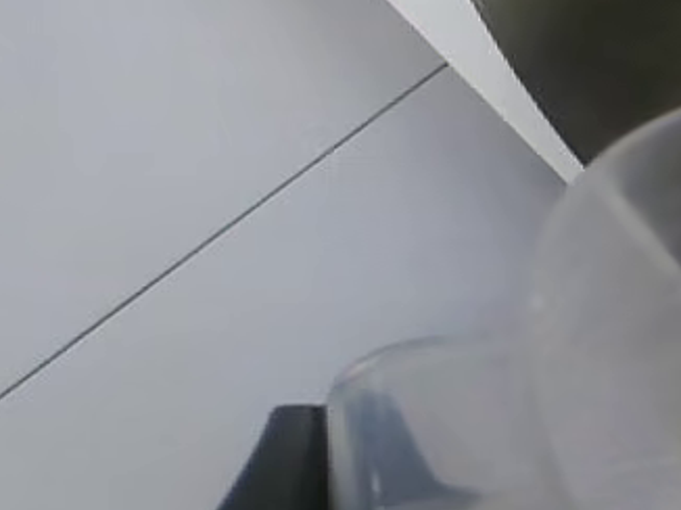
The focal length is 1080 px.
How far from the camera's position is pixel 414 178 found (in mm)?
558

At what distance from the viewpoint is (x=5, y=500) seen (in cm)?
49.0

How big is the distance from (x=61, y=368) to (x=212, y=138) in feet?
0.457

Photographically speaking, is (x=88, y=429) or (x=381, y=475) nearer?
(x=381, y=475)

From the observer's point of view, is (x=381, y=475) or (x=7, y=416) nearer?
(x=381, y=475)

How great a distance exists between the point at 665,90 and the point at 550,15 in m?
0.032

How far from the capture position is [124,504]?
0.489 m

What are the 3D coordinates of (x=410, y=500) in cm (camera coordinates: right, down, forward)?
(0.6, 2.2, 9.7)

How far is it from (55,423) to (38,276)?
73 millimetres

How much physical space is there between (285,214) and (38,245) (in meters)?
0.122

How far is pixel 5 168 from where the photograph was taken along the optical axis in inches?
21.65

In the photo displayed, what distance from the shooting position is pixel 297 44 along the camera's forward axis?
0.586 meters

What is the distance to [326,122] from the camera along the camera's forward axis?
569 millimetres

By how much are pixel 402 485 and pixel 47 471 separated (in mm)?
426

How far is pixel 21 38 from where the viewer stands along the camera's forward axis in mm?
578

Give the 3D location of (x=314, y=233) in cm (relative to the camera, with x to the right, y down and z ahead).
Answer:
(-1.3, -1.1, 54.3)

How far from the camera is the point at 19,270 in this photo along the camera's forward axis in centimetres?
53.0

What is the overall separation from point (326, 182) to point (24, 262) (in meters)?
0.154

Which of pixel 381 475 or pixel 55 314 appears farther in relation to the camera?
pixel 55 314

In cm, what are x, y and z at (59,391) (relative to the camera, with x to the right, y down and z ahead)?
(-13.0, 6.3, 50.9)

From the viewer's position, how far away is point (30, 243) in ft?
1.757
